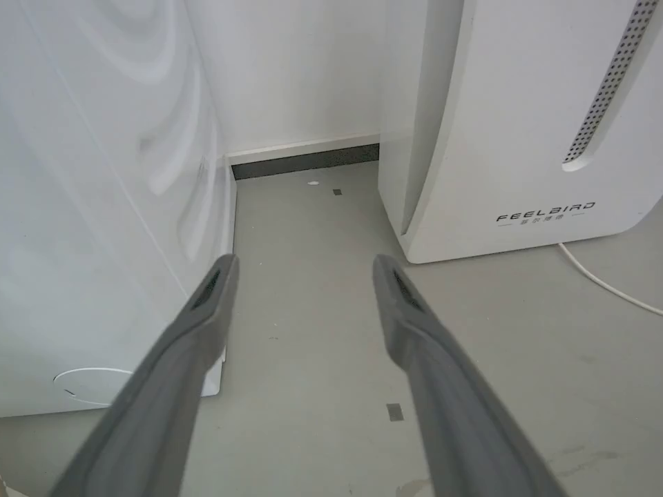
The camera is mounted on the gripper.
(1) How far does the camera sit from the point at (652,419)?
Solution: 0.41m
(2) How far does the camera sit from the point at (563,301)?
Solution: 0.53m
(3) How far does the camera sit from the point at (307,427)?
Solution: 0.42m
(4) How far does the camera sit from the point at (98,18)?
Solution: 0.24m
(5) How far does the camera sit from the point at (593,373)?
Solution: 0.45m
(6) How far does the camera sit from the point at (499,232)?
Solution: 0.54m
